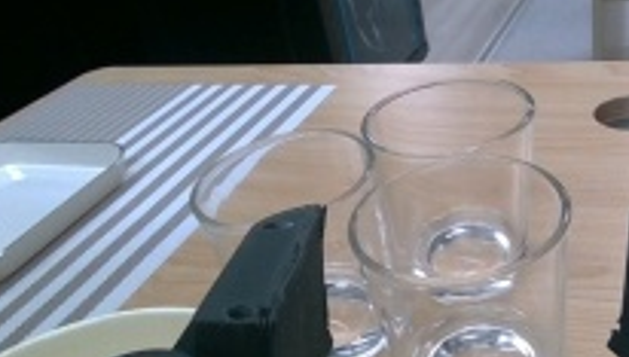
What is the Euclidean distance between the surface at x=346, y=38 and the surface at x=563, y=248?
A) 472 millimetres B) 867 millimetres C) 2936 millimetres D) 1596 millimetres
D
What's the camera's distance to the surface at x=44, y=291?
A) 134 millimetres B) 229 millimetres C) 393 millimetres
C
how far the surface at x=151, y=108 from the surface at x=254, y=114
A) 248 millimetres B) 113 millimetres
B
